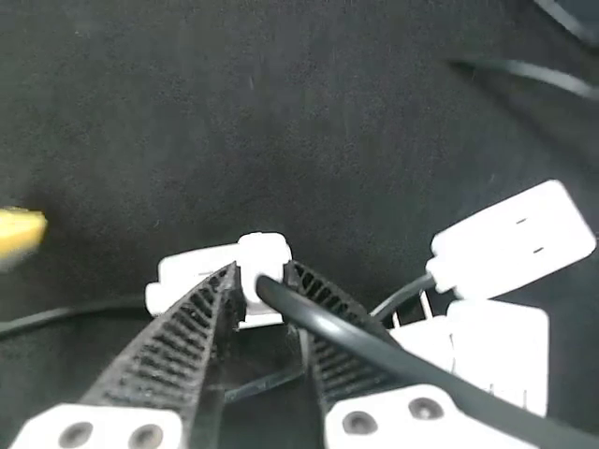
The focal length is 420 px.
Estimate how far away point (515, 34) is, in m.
0.192
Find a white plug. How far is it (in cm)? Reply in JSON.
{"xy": [529, 236], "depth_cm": 15.3}
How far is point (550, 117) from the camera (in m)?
0.183
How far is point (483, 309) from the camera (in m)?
0.150
